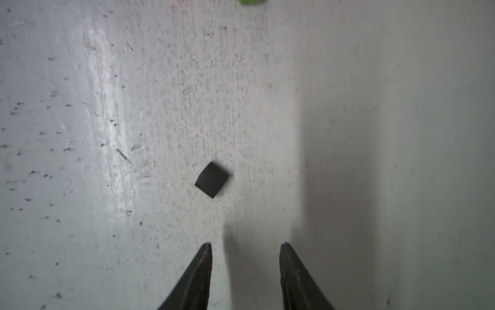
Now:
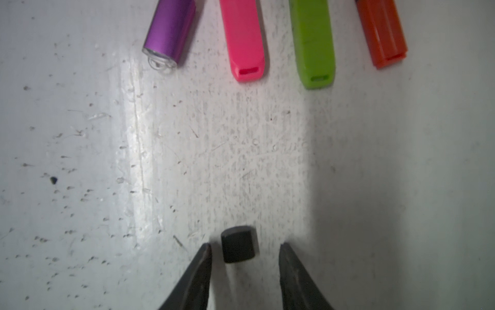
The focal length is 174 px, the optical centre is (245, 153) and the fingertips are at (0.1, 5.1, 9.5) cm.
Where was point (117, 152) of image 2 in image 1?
[46, 63]
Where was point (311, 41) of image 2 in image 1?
out of view
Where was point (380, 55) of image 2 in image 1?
out of view
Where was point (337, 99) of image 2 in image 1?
[272, 17]
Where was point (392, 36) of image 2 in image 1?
out of view
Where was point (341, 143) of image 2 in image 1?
[277, 61]
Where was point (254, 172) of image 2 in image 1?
[194, 87]
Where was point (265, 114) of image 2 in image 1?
[202, 29]
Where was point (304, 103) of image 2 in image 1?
[240, 19]
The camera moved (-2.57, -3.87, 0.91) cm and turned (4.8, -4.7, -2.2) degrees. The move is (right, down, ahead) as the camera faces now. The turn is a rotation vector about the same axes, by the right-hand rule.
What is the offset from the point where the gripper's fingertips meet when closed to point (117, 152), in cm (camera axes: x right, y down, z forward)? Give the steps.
In image 1: (46, 63)
Lens distortion: small
Without the rotation = (46, 63) rotated by (-4.8, 4.7, 2.2) degrees = (85, 81)
Parallax in y = 81 − 152 = -71 px
Pixels from centre = 81 − 153 = -72 px
Depth = (focal length × move down − pixels from centre × move ahead) ÷ parallax = (174 × (-3.87) − (-72) × 0.91) ÷ (-71) = (-673.38 − (-65.52)) ÷ (-71) = -607.86 ÷ (-71) = 8.6 cm
Right of the camera = (x − centre x) × depth ÷ focal length = (117 − 245) × 8.6 ÷ 174 = -6.3 cm
Down from the camera = (y − centre y) × depth ÷ focal length = (152 − 153) × 8.6 ÷ 174 = 0.0 cm
From the fingertips = (right, down, depth) − fingertips = (-6.3, 0.0, 8.6) − (0.1, 5.1, 9.5) = (-6.4, -5.1, -0.9) cm
If I closed now, would that point be between the fingertips? no
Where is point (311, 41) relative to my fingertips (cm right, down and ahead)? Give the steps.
In image 1: out of view, so can't triangulate
Estimated depth ≈ 9.1 cm
Right of the camera ≈ 3.5 cm
Down from the camera ≈ -5.5 cm
From the fingertips = (right, down, depth) − fingertips = (3.5, -5.5, 9.1) − (0.1, 5.1, 9.5) = (3.4, -10.6, -0.4) cm
If I closed now, would that point be between the fingertips? no
